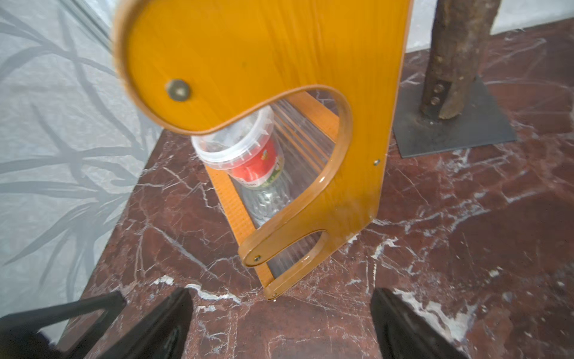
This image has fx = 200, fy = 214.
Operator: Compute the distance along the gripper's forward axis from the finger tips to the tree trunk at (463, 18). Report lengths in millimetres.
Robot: 198
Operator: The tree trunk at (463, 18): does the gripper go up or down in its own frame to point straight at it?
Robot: up
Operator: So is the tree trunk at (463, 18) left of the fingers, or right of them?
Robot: right
